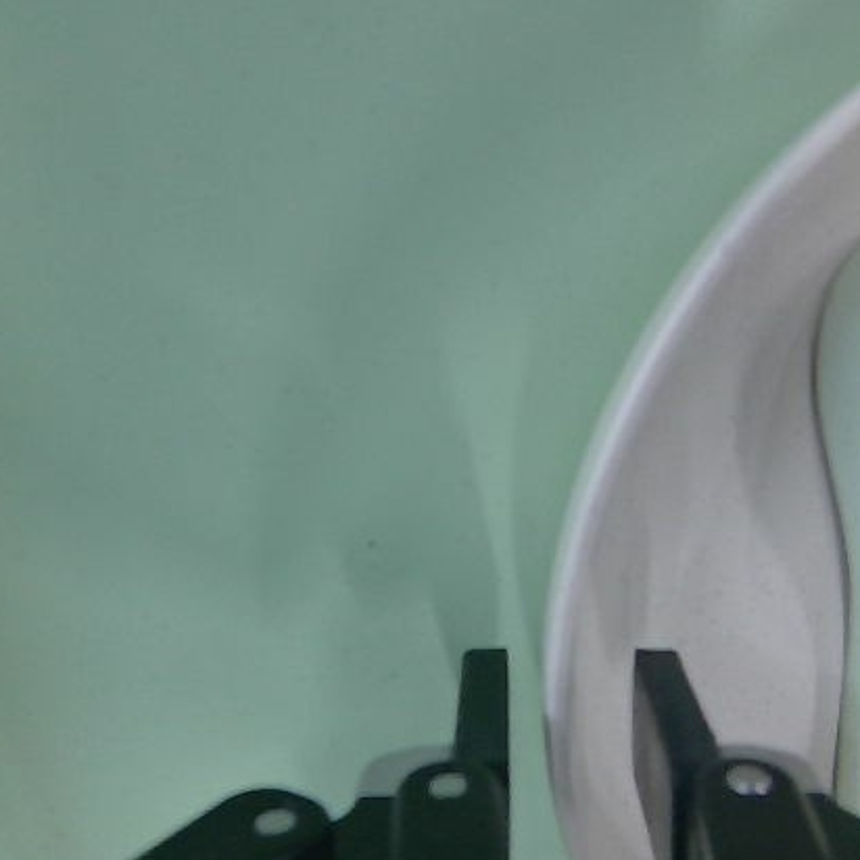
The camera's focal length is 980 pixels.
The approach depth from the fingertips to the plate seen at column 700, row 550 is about 2 cm.
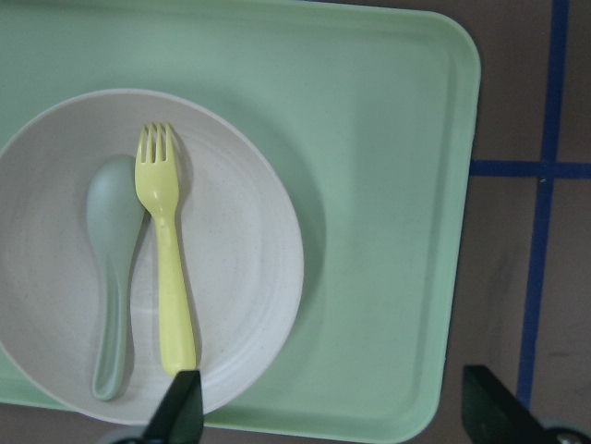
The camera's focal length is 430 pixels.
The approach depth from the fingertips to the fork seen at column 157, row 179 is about 10 cm.
